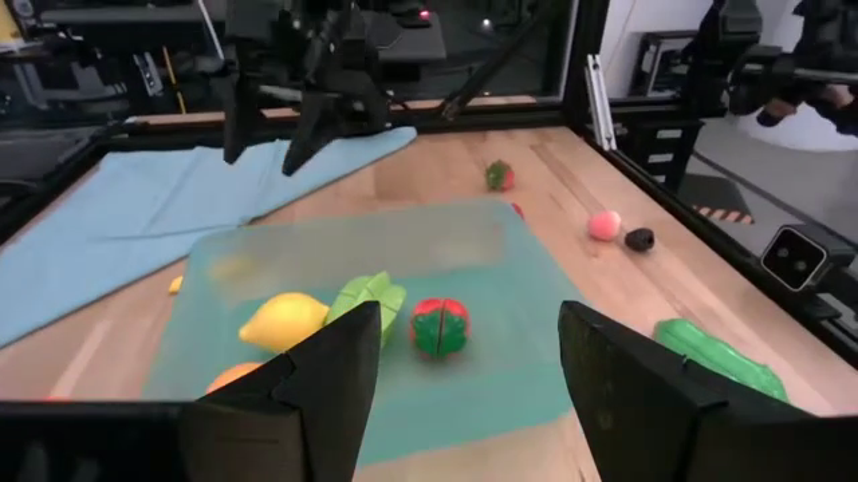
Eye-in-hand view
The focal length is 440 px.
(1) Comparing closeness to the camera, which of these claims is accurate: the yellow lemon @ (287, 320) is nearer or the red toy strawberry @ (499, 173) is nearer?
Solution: the yellow lemon is nearer
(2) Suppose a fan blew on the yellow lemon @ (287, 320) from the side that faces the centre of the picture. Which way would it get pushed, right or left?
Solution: left
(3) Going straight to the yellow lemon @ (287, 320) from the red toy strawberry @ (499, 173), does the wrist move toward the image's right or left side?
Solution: left
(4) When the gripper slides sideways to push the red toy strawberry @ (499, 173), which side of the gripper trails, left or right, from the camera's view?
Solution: left
